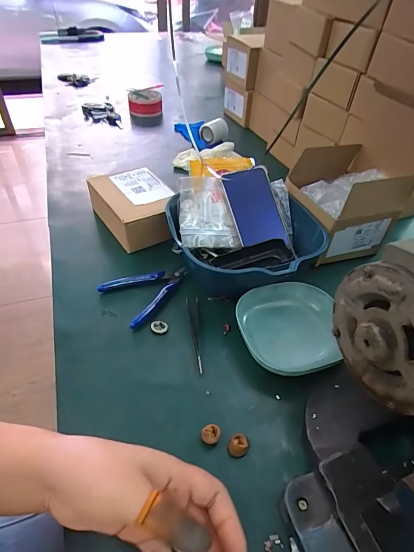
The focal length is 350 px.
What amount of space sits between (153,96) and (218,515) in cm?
100.6

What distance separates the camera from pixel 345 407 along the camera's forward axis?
0.35 m

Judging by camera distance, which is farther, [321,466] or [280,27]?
[280,27]

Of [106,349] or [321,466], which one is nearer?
[321,466]

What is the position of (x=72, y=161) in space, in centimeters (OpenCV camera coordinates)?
(-29.1, -24.6, 76.6)

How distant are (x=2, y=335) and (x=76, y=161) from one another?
2.891 ft

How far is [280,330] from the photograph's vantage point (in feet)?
1.46

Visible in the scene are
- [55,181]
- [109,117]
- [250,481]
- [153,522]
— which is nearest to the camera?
[153,522]

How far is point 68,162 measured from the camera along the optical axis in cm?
76.2

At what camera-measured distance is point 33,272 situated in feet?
5.11

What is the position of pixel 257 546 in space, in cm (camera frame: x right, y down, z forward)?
(4.1, 22.3, 27.1)

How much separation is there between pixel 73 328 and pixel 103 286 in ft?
0.23

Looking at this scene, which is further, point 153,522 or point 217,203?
point 217,203

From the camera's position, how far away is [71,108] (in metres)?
0.99

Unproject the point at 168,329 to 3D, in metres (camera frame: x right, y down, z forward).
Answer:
(-0.049, 0.069, 0.434)

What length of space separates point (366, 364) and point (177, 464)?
19.3 cm

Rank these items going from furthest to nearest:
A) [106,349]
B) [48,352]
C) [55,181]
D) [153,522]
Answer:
[48,352], [55,181], [106,349], [153,522]

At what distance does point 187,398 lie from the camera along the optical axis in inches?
14.47

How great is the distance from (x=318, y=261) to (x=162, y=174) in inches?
15.20

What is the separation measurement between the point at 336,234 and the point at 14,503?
46.5 centimetres

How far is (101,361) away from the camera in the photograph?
0.40 metres

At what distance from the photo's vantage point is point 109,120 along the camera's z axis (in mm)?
926

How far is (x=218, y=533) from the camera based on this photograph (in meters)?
0.23
